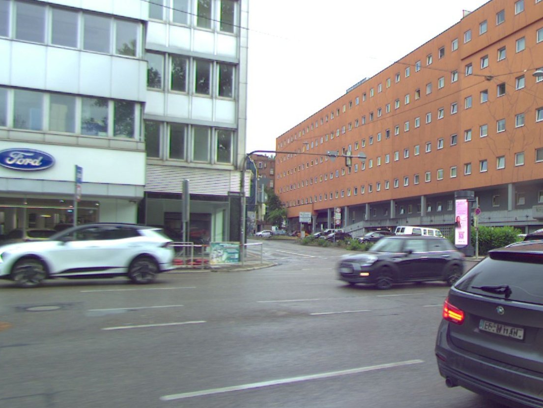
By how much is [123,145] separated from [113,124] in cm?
111

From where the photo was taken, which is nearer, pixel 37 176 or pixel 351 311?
pixel 351 311

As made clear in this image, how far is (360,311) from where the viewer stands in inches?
328

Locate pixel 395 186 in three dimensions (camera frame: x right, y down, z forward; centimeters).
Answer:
(1909, -261, 7253)

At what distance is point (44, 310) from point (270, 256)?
63.9ft

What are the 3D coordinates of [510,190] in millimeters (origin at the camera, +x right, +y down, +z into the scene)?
(26037, -1425, 50097)

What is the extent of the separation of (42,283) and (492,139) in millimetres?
51136

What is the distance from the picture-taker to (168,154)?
26654mm

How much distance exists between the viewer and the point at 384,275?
1327 cm

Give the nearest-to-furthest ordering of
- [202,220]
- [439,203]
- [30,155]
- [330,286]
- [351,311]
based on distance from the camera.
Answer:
1. [351,311]
2. [330,286]
3. [30,155]
4. [202,220]
5. [439,203]

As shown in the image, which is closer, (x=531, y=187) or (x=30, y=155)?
(x=30, y=155)

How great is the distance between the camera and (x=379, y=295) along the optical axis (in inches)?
419

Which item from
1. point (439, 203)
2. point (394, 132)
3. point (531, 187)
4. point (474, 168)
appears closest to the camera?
point (531, 187)

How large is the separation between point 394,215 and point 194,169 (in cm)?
5069

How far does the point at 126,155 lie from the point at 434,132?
5047cm

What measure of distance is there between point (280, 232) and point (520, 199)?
38.1 meters

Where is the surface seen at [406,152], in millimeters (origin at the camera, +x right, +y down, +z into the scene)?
(19959, -7347, 69927)

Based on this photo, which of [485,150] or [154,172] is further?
[485,150]

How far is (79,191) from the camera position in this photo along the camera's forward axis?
1923 centimetres

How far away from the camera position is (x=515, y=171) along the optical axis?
161ft

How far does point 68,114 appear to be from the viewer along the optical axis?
25203mm

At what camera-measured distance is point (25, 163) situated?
68.9 ft

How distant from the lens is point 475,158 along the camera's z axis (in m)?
55.3
